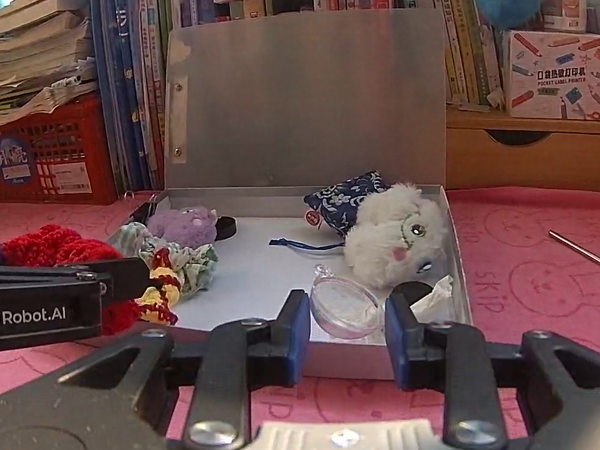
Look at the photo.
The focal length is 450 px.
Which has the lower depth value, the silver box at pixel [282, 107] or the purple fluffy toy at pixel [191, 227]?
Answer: The purple fluffy toy.
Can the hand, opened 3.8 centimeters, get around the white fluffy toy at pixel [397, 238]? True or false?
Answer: False.
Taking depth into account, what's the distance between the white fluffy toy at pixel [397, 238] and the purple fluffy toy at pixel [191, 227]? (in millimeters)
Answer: Approx. 178 millimeters.
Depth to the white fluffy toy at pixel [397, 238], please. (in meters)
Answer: Approx. 0.335 meters.
